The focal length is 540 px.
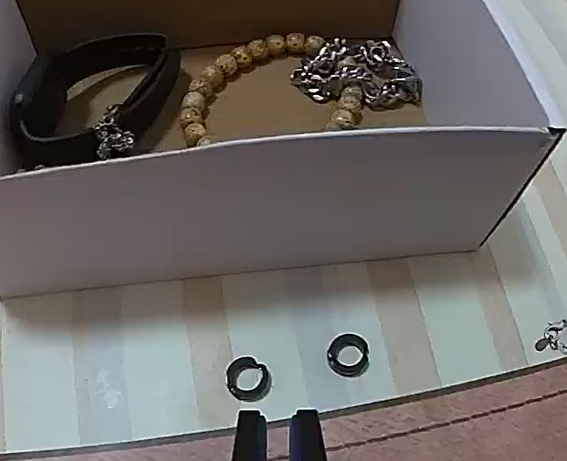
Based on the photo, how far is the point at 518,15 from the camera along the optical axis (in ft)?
0.88

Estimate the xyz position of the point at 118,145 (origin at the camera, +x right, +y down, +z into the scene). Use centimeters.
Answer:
(-5.9, -3.2, 18.6)

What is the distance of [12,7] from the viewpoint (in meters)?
0.19

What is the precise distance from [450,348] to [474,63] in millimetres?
98

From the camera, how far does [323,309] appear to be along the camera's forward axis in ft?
0.58

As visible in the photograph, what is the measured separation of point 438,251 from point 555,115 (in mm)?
70

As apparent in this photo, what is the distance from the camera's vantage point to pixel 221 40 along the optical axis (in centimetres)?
23.0

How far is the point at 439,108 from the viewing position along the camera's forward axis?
0.20 metres

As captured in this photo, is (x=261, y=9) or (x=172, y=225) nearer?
(x=172, y=225)

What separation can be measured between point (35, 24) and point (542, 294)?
0.23m

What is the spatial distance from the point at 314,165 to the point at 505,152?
0.05m

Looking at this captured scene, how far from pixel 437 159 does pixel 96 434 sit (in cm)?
13.0

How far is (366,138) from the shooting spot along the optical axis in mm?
124

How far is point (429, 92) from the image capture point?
21.1 centimetres

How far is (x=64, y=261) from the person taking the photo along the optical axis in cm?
15.6

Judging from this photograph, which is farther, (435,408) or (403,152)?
(435,408)

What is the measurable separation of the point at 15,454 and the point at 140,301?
6.8 centimetres

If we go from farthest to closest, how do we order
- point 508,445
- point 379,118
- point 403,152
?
point 379,118
point 508,445
point 403,152

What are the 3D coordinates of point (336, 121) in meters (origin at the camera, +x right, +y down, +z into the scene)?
(0.021, -0.043, 0.205)

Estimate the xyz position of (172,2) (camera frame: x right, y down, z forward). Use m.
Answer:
(-0.046, -0.097, 0.209)

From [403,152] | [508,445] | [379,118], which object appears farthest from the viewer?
[379,118]

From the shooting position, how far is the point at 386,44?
0.22 m
